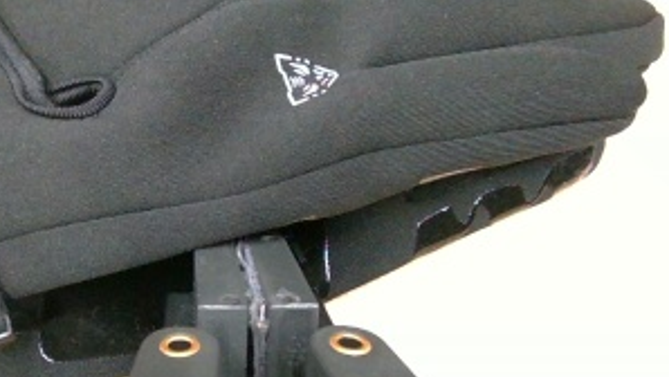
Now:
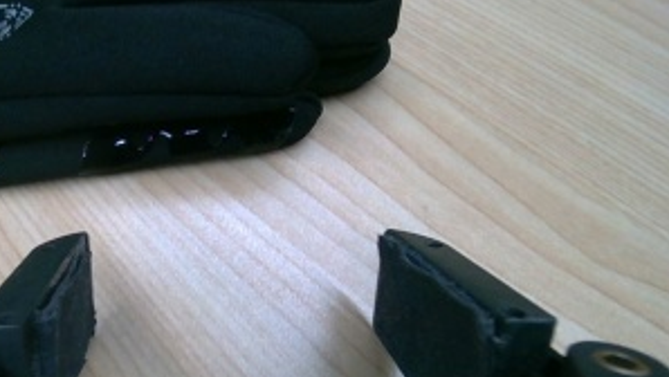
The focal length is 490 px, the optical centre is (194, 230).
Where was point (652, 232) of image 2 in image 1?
out of view
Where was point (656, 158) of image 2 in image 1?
out of view
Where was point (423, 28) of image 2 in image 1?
out of view
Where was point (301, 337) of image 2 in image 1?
out of view
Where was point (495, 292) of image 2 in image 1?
on the gripper
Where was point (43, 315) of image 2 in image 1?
on the gripper
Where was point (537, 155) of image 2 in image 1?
out of view
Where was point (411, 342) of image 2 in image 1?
on the gripper
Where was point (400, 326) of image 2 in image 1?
on the gripper
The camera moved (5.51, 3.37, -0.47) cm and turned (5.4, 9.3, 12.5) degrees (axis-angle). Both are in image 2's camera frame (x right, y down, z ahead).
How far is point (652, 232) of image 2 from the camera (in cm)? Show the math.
Match in image 1: out of view, so can't triangulate
Depth ≈ 12.4 cm
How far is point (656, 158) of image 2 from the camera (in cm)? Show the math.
Match in image 1: out of view, so can't triangulate
Depth ≈ 13.5 cm
